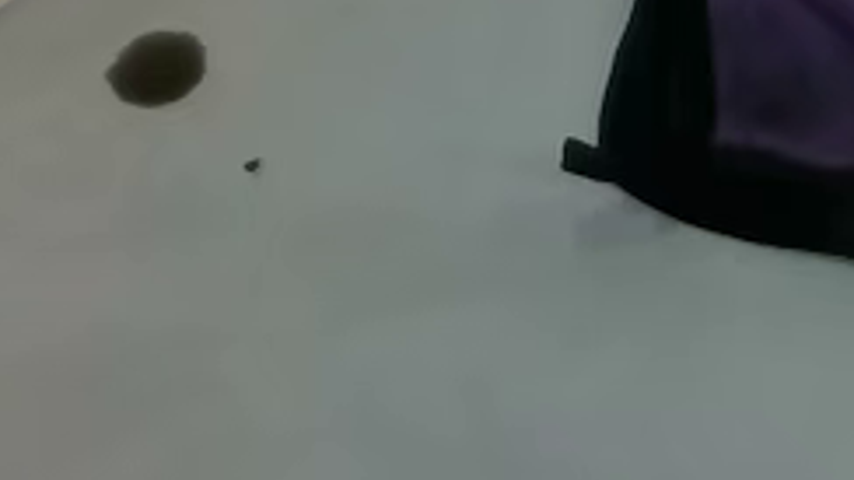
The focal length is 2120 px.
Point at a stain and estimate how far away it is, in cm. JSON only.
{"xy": [159, 64], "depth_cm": 59.7}
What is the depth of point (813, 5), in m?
0.593
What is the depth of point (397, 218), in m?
0.571
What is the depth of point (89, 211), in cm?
57.1
